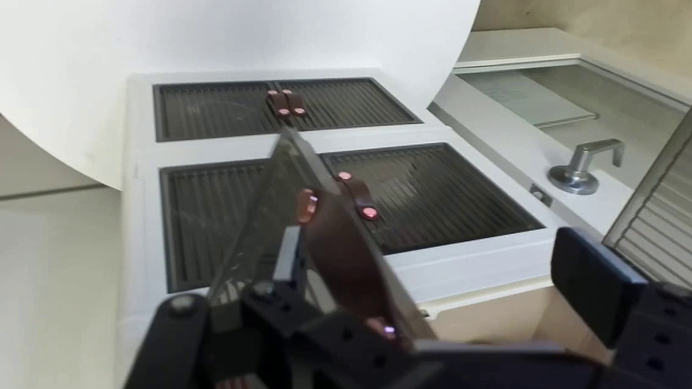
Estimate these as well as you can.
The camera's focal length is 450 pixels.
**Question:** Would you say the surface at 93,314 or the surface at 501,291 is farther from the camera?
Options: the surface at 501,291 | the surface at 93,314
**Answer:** the surface at 93,314

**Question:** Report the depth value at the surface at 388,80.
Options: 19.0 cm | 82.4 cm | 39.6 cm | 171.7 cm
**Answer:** 82.4 cm

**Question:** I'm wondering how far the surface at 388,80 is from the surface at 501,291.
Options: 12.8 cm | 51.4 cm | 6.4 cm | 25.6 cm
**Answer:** 51.4 cm

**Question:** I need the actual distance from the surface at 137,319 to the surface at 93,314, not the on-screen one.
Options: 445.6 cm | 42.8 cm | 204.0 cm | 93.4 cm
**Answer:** 42.8 cm

